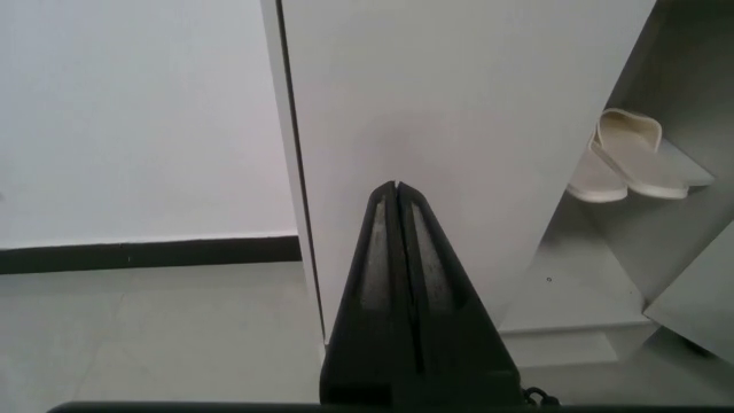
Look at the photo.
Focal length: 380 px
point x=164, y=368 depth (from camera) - 62.5 cm
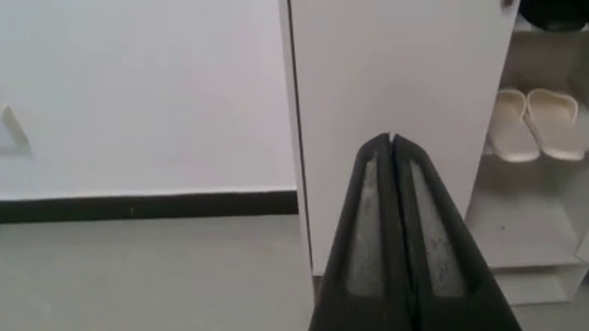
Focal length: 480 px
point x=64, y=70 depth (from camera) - 88.3 cm
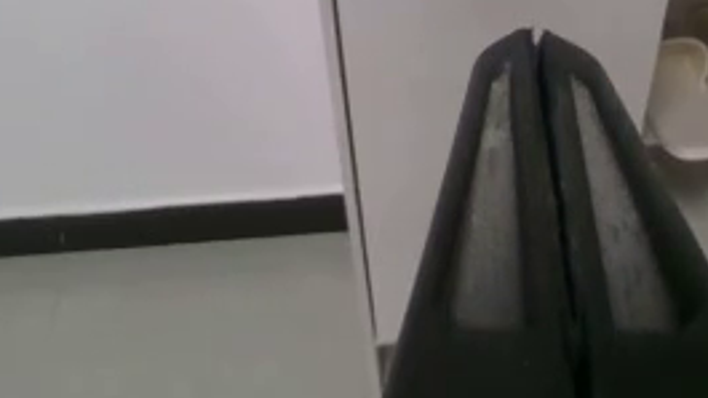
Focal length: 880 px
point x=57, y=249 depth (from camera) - 122.3 cm
